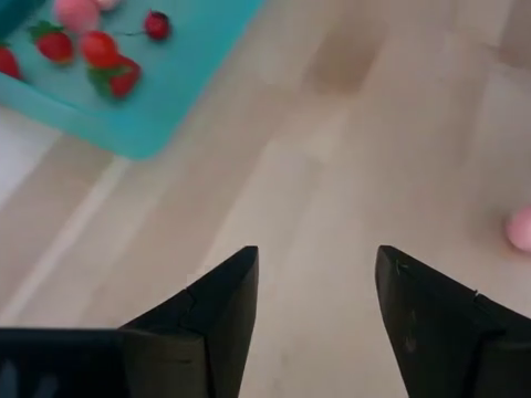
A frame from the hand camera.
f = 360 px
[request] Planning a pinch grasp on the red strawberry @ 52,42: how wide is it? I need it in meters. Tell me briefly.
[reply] I'd put it at 0.023 m.
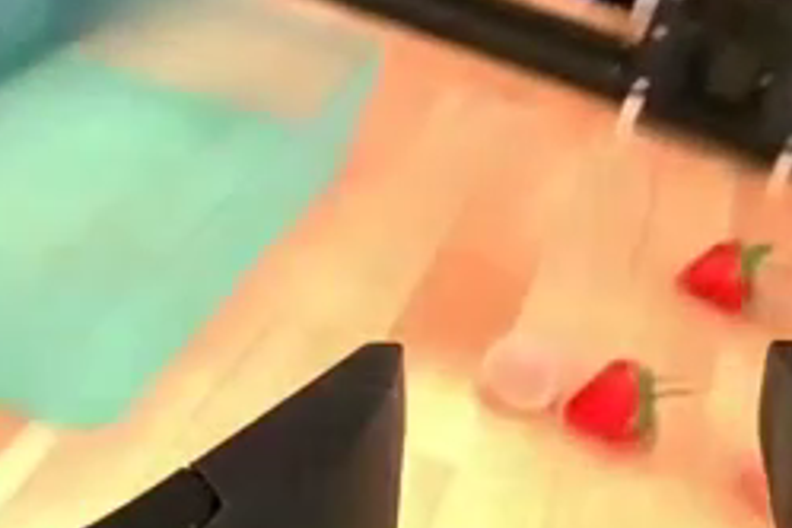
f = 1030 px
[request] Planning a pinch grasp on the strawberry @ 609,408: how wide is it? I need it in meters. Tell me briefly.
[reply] I'd put it at 0.033 m.
